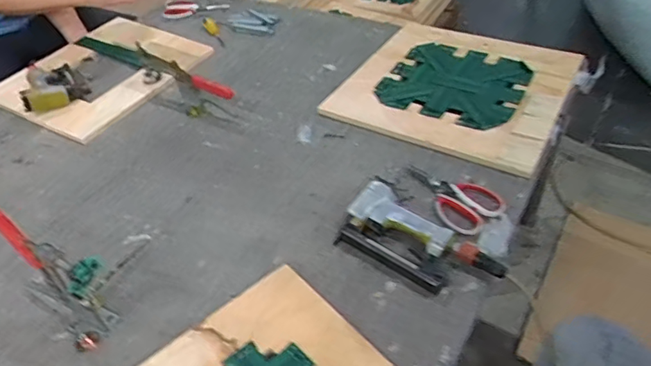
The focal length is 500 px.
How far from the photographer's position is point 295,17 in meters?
1.344

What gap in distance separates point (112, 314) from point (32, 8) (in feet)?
3.471

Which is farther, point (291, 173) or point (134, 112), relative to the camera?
point (134, 112)

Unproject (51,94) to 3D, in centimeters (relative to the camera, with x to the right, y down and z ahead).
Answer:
(-61.9, -20.0, 111.6)

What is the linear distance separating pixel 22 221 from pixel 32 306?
0.217 meters

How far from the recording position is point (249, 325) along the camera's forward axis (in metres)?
0.696

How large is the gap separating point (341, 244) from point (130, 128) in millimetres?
593

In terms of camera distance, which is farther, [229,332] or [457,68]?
[457,68]

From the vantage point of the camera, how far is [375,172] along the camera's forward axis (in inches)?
35.90

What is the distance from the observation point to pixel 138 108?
1136mm

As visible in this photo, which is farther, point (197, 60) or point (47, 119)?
point (197, 60)

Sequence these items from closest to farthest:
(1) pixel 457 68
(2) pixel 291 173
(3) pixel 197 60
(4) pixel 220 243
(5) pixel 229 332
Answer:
(5) pixel 229 332 < (4) pixel 220 243 < (2) pixel 291 173 < (1) pixel 457 68 < (3) pixel 197 60

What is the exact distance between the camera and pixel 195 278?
0.784 metres

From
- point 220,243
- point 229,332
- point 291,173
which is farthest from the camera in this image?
point 291,173

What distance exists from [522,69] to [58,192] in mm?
976

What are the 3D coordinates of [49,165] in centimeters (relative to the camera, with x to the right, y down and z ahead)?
(-56.8, -3.5, 102.0)

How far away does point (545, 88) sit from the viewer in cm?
99.3

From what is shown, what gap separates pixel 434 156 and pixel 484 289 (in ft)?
0.913

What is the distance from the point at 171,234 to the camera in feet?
2.794

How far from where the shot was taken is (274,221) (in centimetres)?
85.0

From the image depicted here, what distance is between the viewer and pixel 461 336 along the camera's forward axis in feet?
2.195

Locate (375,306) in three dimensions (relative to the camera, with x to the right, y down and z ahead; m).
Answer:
(0.073, 0.179, 0.716)

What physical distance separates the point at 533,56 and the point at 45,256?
3.195 ft
